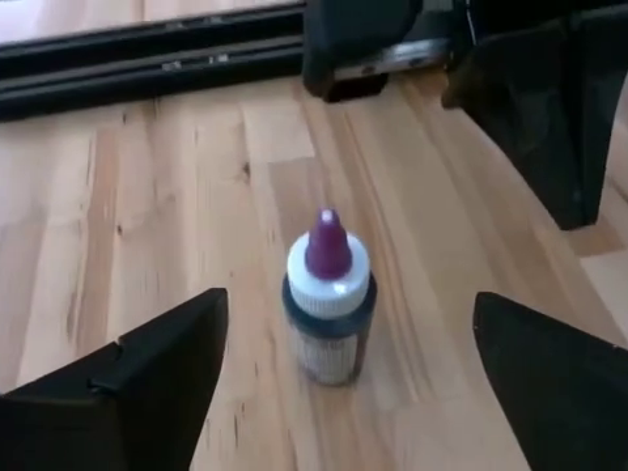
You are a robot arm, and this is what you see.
Counting only the direction the gripper points, the violet food coloring bottle at column 327, row 314 is ahead of the jaw tips by 2.7 cm.
